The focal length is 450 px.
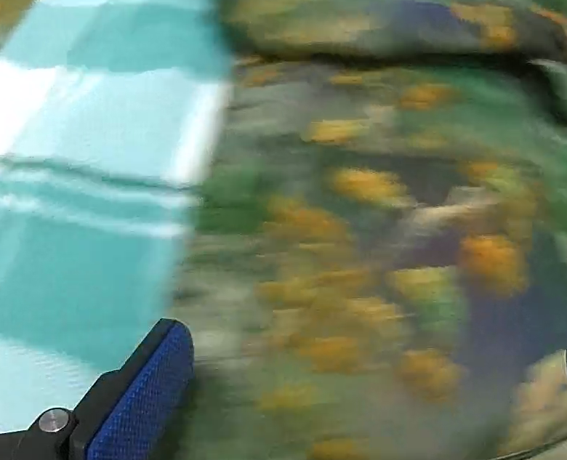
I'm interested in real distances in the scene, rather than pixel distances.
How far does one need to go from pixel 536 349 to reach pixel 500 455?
0.044 metres

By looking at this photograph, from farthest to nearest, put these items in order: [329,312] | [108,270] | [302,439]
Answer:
[108,270] > [329,312] > [302,439]

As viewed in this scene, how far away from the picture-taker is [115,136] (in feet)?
0.741

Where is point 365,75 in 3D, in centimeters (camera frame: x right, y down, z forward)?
(4.2, -8.2, 22.6)

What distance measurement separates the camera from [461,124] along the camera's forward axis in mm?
210

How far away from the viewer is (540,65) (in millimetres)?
235

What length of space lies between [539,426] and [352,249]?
0.324 feet

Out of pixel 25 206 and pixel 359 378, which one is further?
pixel 25 206

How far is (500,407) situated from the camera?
137mm

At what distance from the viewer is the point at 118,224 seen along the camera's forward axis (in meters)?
0.201

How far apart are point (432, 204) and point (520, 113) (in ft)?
0.314

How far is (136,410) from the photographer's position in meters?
0.086

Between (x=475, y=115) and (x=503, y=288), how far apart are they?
0.101 metres

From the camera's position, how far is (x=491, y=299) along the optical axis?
15.9cm

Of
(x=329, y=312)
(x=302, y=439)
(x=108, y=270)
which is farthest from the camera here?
(x=108, y=270)

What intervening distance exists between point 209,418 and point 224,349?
0.078 ft

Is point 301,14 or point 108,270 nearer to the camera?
point 108,270

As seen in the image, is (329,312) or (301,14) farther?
(301,14)

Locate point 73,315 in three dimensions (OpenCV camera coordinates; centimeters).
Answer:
(-9.1, 3.7, 17.4)

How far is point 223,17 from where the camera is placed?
9.93 inches

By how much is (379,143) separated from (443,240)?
55 mm

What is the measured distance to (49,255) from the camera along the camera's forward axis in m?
0.188

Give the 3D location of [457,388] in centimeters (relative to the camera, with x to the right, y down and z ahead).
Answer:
(5.8, 5.6, 14.1)
